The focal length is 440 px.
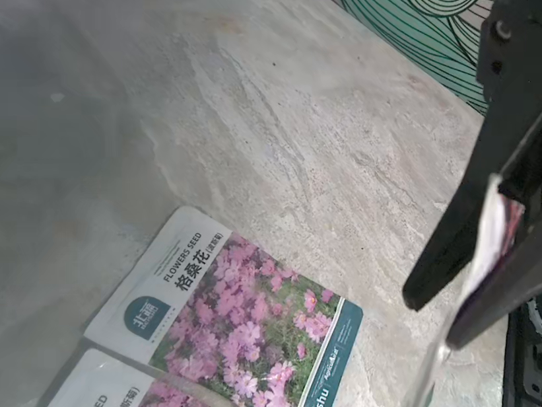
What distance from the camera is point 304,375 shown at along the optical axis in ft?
1.12

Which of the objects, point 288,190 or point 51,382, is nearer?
point 51,382

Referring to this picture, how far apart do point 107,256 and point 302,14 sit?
1.086 feet

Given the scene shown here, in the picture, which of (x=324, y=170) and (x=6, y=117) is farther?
(x=324, y=170)

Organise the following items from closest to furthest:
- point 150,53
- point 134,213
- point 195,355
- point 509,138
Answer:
1. point 509,138
2. point 195,355
3. point 134,213
4. point 150,53

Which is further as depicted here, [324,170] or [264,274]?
[324,170]

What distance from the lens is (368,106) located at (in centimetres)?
49.4

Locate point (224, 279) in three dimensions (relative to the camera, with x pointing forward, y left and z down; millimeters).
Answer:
(356, 31, 54)

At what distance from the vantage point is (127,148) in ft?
1.25

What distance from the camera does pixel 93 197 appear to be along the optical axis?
0.36 m

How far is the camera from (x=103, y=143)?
14.87 inches

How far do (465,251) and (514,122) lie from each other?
37 mm

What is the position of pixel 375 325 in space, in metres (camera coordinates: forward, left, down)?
(0.376, -0.091, 0.100)

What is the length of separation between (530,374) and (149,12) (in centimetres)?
48.4

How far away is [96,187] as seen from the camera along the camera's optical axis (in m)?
0.36

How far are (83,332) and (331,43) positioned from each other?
0.37 m

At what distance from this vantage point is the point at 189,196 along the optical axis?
37.9cm

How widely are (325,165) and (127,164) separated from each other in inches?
6.62

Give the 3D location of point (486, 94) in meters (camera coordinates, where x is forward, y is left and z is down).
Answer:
(0.131, -0.069, -0.033)

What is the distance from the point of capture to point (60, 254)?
1.101 feet

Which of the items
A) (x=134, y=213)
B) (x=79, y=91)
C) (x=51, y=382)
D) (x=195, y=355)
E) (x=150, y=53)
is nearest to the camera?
(x=51, y=382)

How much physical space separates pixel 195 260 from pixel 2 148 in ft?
0.46

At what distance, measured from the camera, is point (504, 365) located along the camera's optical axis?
1.305 ft
